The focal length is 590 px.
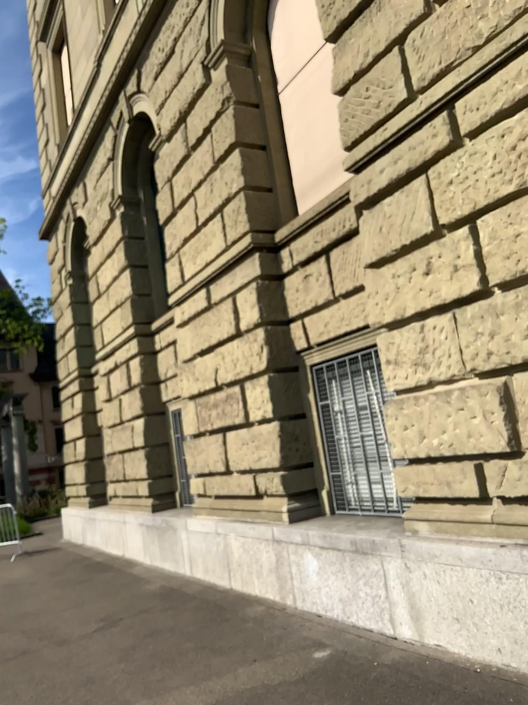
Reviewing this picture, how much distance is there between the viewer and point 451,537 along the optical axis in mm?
3984

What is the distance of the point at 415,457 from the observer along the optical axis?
4.27m

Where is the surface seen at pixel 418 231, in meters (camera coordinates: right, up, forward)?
(1.11, 0.81, 4.23)

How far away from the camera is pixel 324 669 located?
3.98 metres

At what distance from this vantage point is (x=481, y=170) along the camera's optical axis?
374 centimetres

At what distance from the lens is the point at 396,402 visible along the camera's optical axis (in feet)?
14.7

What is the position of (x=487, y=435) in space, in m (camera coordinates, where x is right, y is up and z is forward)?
(1.41, -0.57, 3.74)

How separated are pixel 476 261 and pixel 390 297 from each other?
2.65 feet

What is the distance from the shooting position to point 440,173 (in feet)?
13.3

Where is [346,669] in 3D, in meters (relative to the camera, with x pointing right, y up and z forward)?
(0.55, -2.14, 3.93)

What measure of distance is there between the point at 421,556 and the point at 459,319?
1673 mm

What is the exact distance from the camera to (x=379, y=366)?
464cm

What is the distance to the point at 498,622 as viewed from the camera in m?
3.47

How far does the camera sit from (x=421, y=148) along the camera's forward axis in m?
4.22
